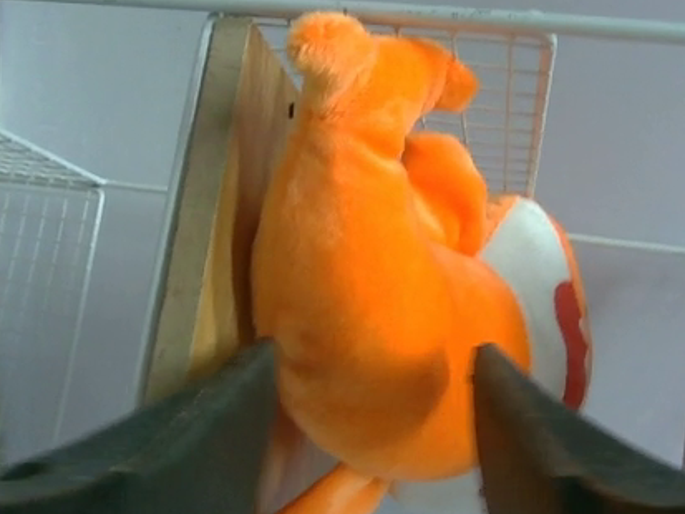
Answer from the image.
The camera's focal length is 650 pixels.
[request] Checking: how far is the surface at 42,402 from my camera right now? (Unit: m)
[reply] 0.406 m.
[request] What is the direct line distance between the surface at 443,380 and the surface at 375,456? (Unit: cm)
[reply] 2.6 cm.
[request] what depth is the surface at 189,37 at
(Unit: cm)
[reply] 37.0 cm.
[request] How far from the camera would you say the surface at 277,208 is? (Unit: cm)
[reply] 13.8 cm.
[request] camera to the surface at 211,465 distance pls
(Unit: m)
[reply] 0.103 m.
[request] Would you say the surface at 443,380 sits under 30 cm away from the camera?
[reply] Yes.
